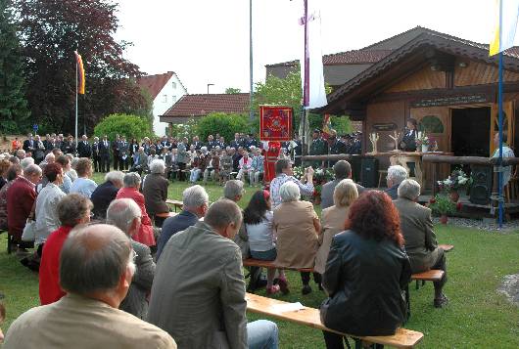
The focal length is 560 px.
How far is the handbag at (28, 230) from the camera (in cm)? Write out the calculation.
Opposite edges: (28, 219), (28, 242)
Physical size ≈ 31.8 cm
Apparent size = 242 − 219 = 23 px
Distance from the camera = focal length × physical size / apparent size = 560 × 31.8 / 23 = 774.3 cm
